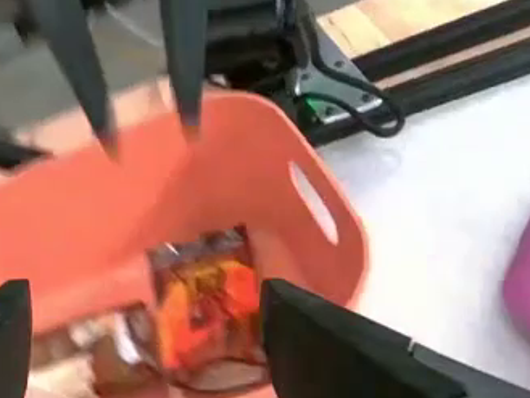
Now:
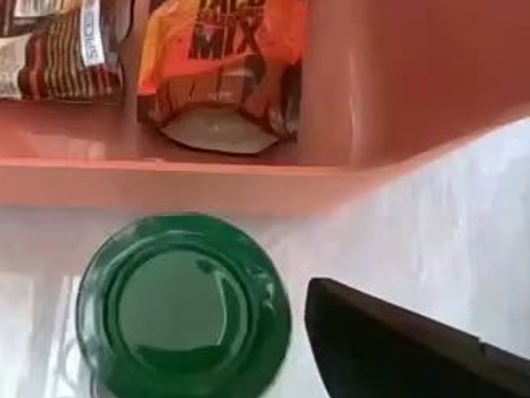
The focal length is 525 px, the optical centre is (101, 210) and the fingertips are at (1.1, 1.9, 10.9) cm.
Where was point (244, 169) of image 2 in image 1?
out of view
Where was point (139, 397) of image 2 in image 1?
out of view
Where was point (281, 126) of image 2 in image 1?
[262, 357]
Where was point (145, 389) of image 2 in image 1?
out of view
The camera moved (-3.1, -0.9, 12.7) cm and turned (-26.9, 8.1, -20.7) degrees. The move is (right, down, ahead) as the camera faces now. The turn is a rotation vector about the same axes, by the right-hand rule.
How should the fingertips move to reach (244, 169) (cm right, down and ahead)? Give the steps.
Same point in image 1: out of view, so can't triangulate
Depth: about 14.7 cm
Right of the camera = (x - centre x) * depth / focal length = (244 - 101) * 14.7 / 525 = 4.0 cm
Down from the camera = (y - centre y) * depth / focal length = (169 - 210) * 14.7 / 525 = -1.1 cm
Offset = (right, down, depth) - fingertips = (4.0, -1.1, 14.7) - (1.1, 1.9, 10.9) = (2.9, -3.0, 3.8) cm
Between the fingers? no
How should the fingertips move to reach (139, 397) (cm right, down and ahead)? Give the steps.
Same point in image 1: out of view, so can't triangulate
Depth: about 9.9 cm
Right of the camera = (x - centre x) * depth / focal length = (139 - 101) * 9.9 / 525 = 0.7 cm
Down from the camera = (y - centre y) * depth / focal length = (397 - 210) * 9.9 / 525 = 3.5 cm
Offset = (right, down, depth) - fingertips = (0.7, 3.5, 9.9) - (1.1, 1.9, 10.9) = (-0.4, 1.6, -1.0) cm
Between the fingers? maybe
